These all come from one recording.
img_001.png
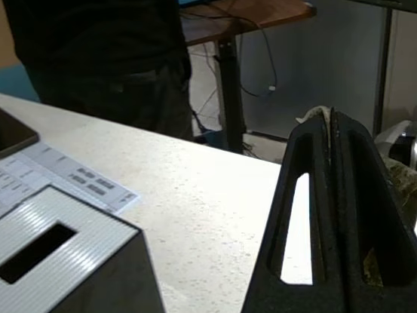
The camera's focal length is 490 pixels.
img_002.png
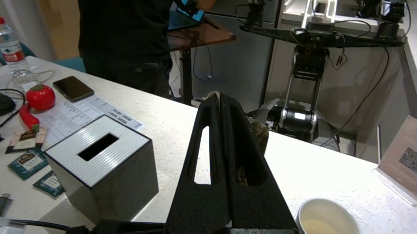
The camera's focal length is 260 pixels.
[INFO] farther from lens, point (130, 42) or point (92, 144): point (130, 42)
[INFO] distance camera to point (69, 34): 2.85m
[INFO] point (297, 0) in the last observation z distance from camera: 1.76m
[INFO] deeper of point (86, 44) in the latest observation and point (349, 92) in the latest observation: point (349, 92) in the latest observation
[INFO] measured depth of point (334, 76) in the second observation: 1.65m
